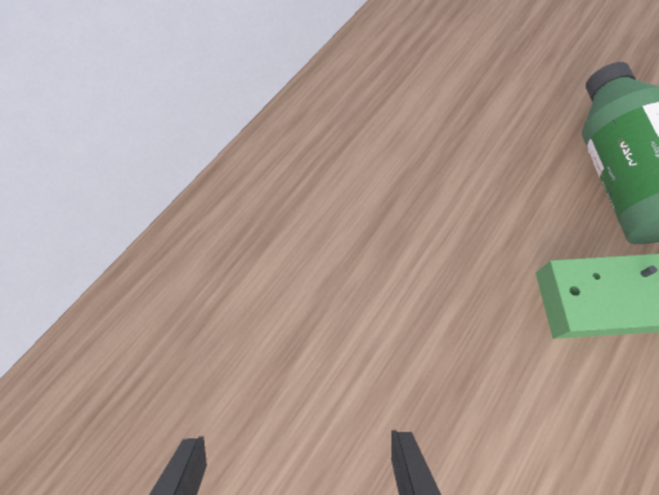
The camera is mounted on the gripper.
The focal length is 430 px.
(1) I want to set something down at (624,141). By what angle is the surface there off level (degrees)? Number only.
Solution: 55
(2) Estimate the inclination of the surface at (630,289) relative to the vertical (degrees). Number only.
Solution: 90
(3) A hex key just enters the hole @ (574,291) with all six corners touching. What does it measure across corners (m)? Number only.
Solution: 0.007
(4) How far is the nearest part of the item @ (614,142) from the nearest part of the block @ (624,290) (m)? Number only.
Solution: 0.015
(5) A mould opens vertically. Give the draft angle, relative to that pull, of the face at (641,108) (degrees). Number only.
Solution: 66
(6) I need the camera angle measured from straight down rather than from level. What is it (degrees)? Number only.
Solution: 23
